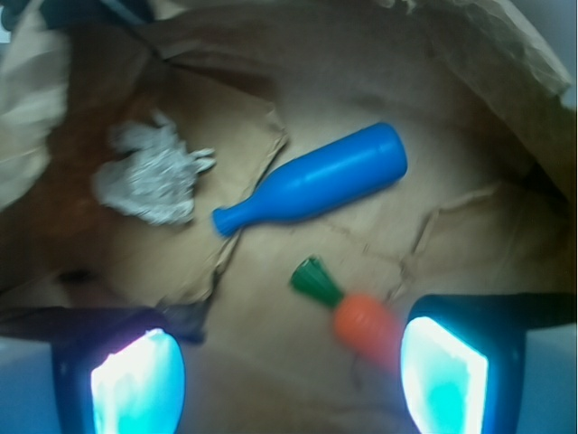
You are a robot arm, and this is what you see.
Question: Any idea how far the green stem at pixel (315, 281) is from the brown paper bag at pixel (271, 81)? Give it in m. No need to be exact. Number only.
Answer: 0.12

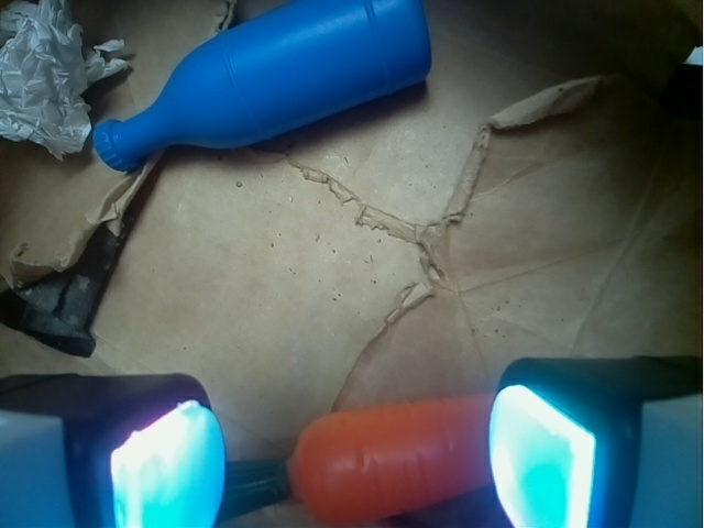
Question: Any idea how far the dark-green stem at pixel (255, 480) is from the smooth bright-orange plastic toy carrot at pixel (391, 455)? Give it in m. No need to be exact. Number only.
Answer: 0.05

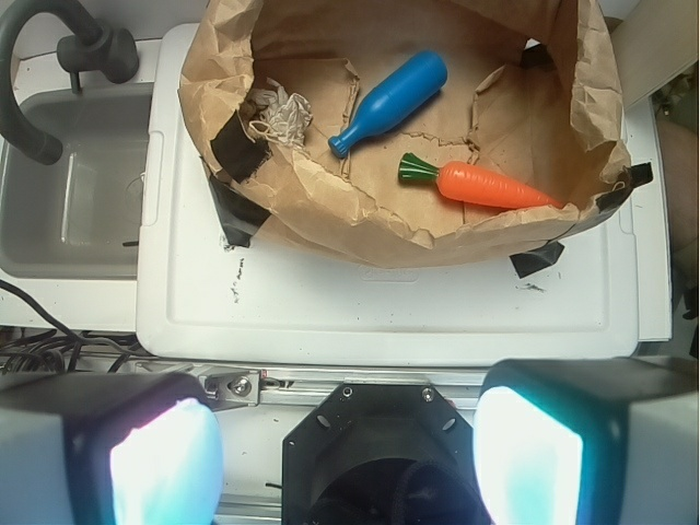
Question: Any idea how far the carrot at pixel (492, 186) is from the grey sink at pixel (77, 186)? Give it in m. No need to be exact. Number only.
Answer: 0.42

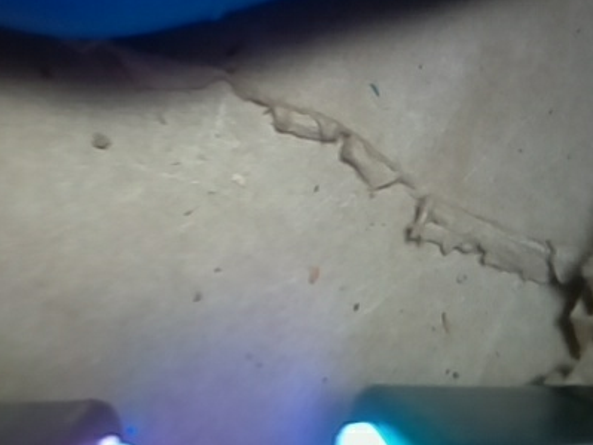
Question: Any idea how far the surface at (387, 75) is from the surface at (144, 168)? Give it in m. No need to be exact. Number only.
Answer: 0.04

